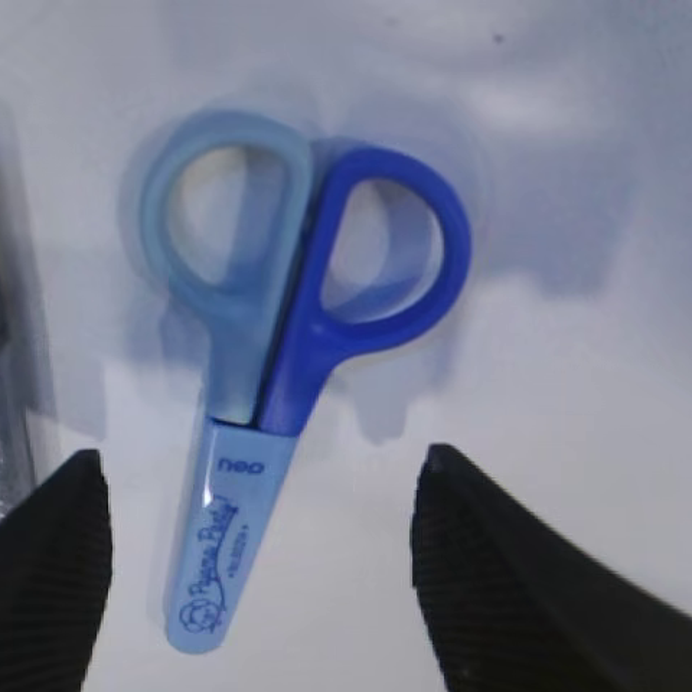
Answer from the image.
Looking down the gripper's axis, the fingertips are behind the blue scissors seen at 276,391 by 0.9 cm.
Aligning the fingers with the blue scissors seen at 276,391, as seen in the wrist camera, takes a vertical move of 1.0 cm up.
